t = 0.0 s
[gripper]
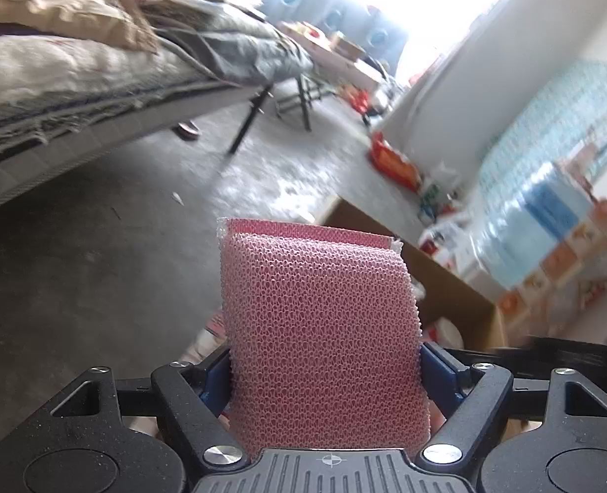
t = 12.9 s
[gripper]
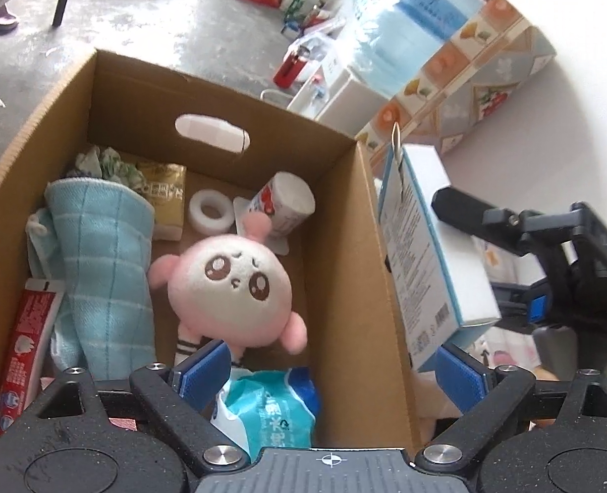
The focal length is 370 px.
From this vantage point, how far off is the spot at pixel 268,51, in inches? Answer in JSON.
{"answer_in": 59.2}
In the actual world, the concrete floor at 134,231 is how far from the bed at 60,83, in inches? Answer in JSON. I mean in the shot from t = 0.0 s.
{"answer_in": 24.4}
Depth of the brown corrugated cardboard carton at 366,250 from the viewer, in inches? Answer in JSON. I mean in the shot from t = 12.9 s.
{"answer_in": 11.5}
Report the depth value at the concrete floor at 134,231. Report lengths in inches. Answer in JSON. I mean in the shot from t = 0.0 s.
{"answer_in": 36.6}
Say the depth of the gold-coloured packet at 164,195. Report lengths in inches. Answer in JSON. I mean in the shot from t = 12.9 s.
{"answer_in": 12.1}
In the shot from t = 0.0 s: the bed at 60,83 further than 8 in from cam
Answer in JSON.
{"answer": true}
